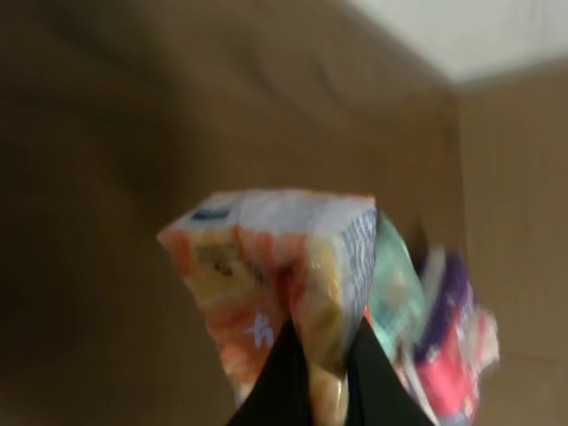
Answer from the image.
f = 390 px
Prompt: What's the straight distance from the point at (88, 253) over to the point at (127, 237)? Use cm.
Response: About 1.6 centimeters

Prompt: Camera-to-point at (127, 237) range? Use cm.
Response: About 16.5 centimeters

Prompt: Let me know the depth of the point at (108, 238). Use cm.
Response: About 15.9 centimeters

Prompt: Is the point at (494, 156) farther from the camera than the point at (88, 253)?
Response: Yes

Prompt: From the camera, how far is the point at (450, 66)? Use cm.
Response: About 52.3 centimeters

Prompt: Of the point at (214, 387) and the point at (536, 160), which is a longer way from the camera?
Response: The point at (536, 160)

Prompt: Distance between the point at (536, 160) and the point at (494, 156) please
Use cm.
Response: About 5.6 centimeters

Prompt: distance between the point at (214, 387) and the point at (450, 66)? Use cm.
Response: About 51.8 centimeters

